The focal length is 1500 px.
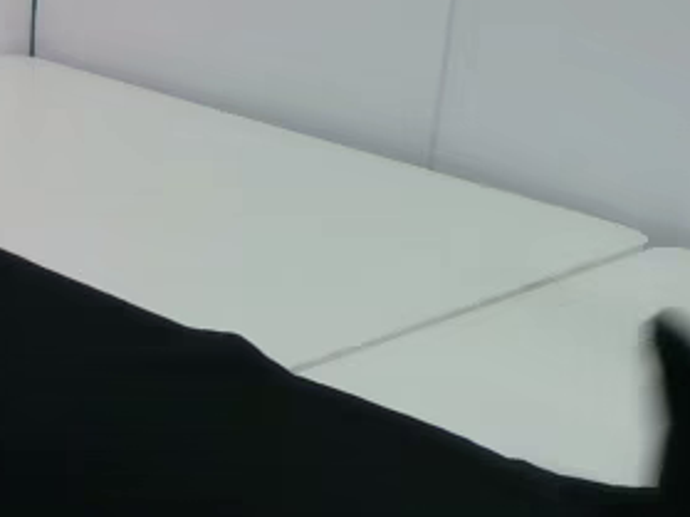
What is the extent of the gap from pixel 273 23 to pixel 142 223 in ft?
1.103

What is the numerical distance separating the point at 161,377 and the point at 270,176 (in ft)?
1.249

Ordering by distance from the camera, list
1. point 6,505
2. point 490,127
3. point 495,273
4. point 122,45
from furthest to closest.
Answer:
point 122,45 > point 490,127 > point 495,273 > point 6,505

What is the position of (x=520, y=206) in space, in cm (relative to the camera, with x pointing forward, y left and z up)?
(99.1, -11.6, 3.4)

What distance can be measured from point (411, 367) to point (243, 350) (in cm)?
7.8

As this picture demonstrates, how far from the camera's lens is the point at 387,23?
1.071m

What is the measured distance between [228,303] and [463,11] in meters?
0.388

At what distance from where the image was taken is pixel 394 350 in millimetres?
696

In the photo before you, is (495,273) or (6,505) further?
(495,273)

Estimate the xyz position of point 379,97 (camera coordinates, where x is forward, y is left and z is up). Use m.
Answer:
(1.086, -0.025, 0.116)

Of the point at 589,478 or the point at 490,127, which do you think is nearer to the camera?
the point at 589,478

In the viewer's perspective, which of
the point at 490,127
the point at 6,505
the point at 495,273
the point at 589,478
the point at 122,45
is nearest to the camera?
the point at 6,505

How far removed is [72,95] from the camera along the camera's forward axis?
1.134m

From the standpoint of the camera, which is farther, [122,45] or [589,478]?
[122,45]

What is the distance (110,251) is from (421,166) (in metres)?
0.338

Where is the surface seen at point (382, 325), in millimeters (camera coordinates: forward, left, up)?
(726, -18, -32)

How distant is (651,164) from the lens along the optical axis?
97.0cm

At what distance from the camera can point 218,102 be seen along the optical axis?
3.827 ft

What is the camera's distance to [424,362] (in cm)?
68.1

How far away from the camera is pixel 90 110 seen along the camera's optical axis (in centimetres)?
109.5

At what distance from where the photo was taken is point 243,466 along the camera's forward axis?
1.791ft

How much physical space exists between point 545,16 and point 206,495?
568 mm

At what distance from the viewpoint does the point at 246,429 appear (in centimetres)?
57.8
